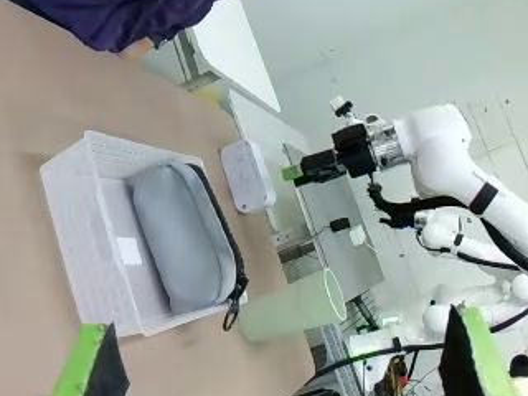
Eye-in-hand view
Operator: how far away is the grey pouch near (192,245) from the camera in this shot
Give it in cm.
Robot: 69.6 cm
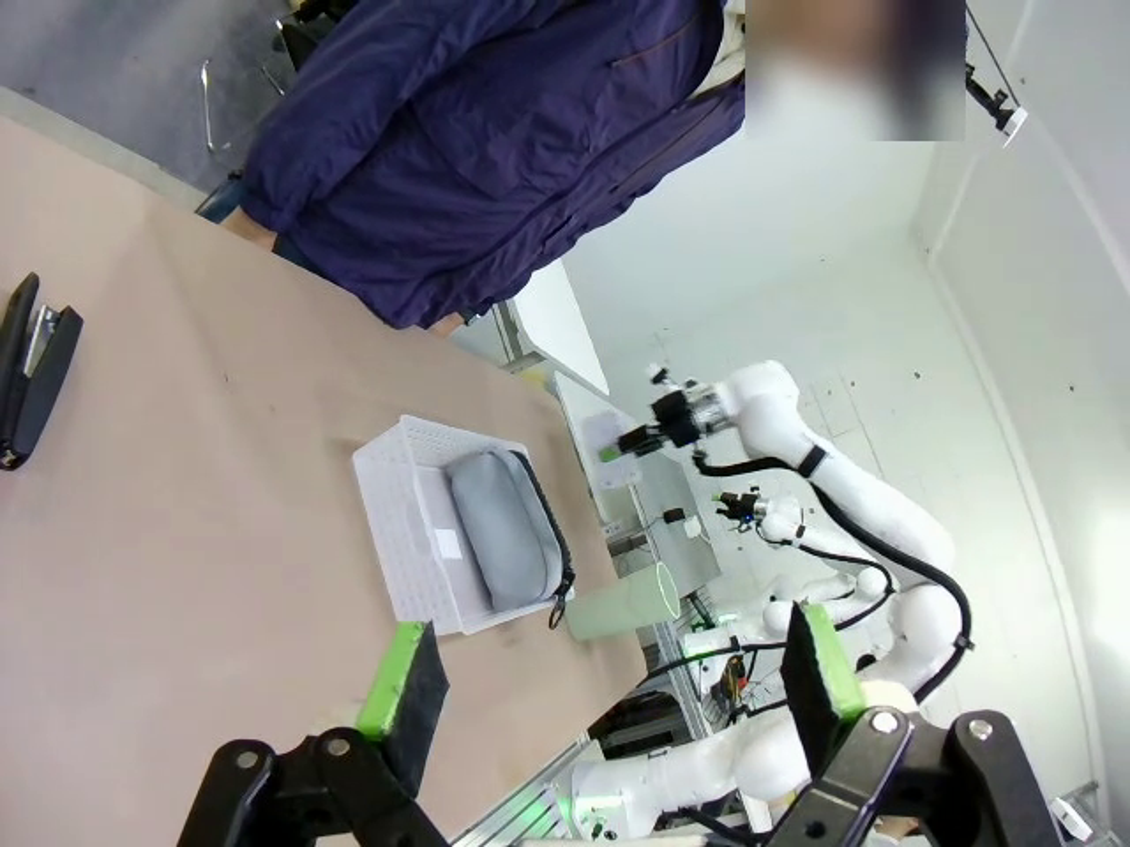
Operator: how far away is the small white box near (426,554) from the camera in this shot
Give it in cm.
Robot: 55.6 cm
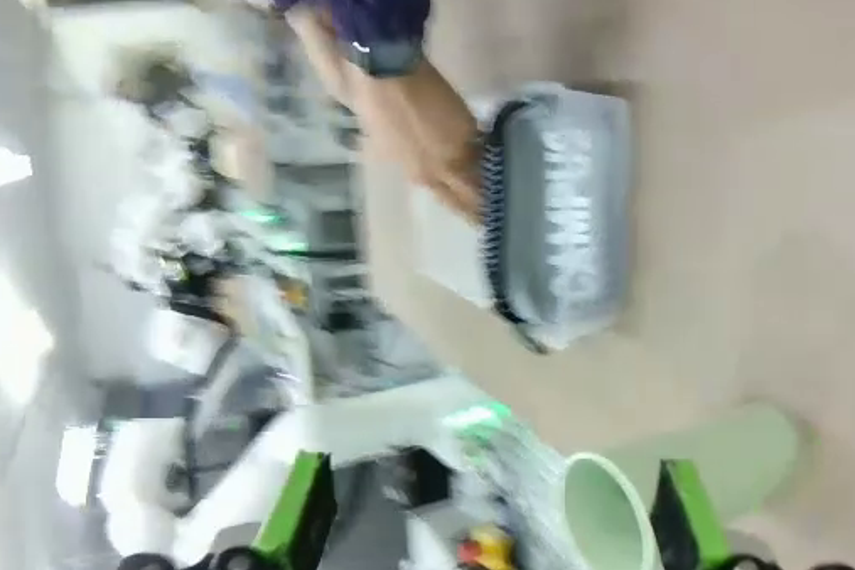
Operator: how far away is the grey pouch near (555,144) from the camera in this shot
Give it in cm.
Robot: 49.8 cm
